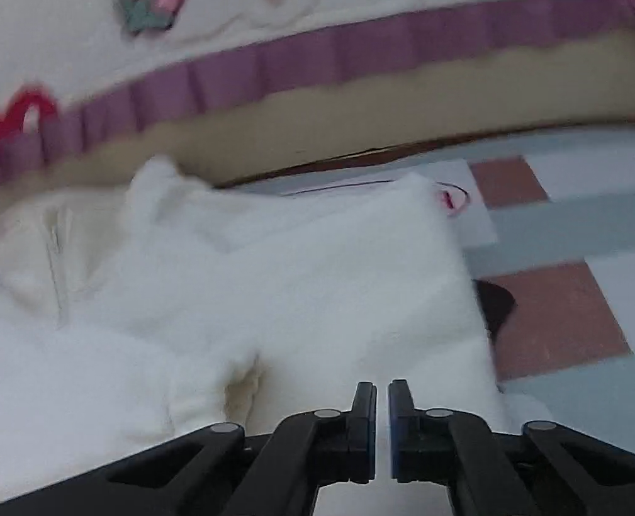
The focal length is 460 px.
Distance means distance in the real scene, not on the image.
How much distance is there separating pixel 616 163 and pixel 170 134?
36.5 centimetres

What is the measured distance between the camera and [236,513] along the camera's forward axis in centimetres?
6.0

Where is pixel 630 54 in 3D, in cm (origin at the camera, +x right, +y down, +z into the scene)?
(25.2, -17.8, 30.5)

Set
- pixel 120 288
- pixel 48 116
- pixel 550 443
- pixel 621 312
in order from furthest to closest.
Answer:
pixel 48 116, pixel 120 288, pixel 621 312, pixel 550 443

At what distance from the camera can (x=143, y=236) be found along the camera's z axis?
1.136 feet

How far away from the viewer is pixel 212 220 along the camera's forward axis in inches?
13.64

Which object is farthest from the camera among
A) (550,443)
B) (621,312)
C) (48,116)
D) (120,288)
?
(48,116)

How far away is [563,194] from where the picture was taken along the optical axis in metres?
0.283

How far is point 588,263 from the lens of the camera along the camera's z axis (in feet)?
0.753

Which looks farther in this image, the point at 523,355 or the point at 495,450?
the point at 523,355

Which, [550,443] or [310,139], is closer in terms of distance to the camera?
[550,443]

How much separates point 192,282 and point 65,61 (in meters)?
0.254

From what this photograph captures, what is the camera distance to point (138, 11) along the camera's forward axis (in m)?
0.331

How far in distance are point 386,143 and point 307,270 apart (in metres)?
0.181

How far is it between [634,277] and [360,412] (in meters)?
0.191

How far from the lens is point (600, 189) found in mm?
276

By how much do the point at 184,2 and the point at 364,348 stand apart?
30.1 centimetres

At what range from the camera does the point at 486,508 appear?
0.057 m

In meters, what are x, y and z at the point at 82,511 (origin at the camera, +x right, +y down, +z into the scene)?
(-0.036, 0.036, 0.056)

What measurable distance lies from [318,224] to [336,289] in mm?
49

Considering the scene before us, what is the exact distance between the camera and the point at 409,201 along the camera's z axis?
246mm

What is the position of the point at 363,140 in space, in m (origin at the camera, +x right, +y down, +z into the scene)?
(0.037, -0.099, 0.388)

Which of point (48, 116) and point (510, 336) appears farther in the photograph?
point (48, 116)
